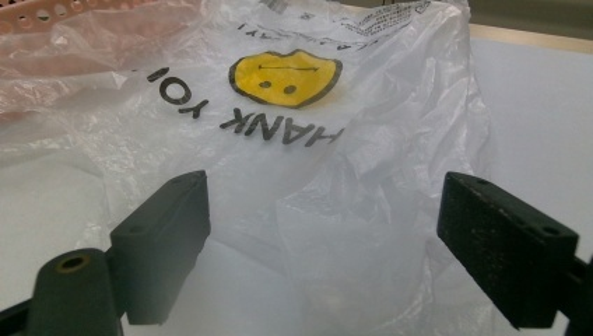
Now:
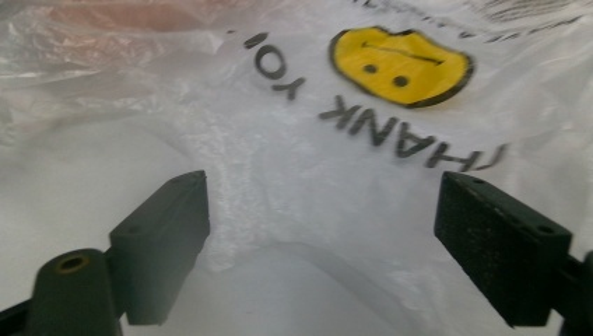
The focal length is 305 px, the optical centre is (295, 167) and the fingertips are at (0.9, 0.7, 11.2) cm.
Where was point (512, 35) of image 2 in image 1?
[374, 41]
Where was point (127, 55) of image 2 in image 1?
[33, 96]
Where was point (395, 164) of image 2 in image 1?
[283, 150]
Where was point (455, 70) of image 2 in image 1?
[327, 72]
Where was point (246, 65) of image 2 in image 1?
[152, 95]
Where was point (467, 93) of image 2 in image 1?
[338, 87]
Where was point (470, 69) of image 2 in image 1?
[339, 69]
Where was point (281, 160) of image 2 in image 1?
[186, 164]
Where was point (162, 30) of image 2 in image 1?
[69, 74]
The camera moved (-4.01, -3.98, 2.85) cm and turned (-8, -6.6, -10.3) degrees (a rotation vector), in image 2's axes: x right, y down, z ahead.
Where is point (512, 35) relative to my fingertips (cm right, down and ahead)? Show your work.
Same point in image 1: (374, 41)
Lens distortion: small
Corrected for the turn = (374, 41) rotated by (8, 6.6, 10.3) degrees = (448, 3)
Disparity in x = 448 − 512 = -64 px
Pixels from centre = 448 − 295 = 153 px
Depth = (focal length × move right − pixels from centre × move ahead) / disparity = (305 × (-4.01) − 153 × 2.85) / (-64) = (-1223.05 − 436.05) / (-64) = -1659.1 / (-64) = 25.9 cm
Right of the camera ≈ 18.6 cm
Down from the camera ≈ -11.3 cm
From the fingertips = (right, down, depth) − fingertips = (18.6, -11.3, 25.9) − (0.9, 0.7, 11.2) = (17.7, -12.0, 14.7) cm
Between the fingers? no
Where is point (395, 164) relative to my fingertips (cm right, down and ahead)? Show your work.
Same point in image 1: (283, 150)
Lens distortion: small
Corrected for the turn = (283, 150) rotated by (8, 6.6, 10.3) degrees = (325, 108)
Disparity in x = 325 − 395 = -70 px
Pixels from centre = 325 − 295 = 30 px
Depth = (focal length × move right − pixels from centre × move ahead) / disparity = (305 × (-4.01) − 30 × 2.85) / (-70) = (-1223.05 − 85.5) / (-70) = -1308.55 / (-70) = 18.7 cm
Right of the camera = (x − centre x) × depth / focal length = (395 − 295) × 18.7 / 305 = 6.1 cm
Down from the camera = (y − centre y) × depth / focal length = (164 − 167) × 18.7 / 305 = -0.2 cm
From the fingertips = (right, down, depth) − fingertips = (6.1, -0.2, 18.7) − (0.9, 0.7, 11.2) = (5.2, -0.9, 7.5) cm
Between the fingers? no
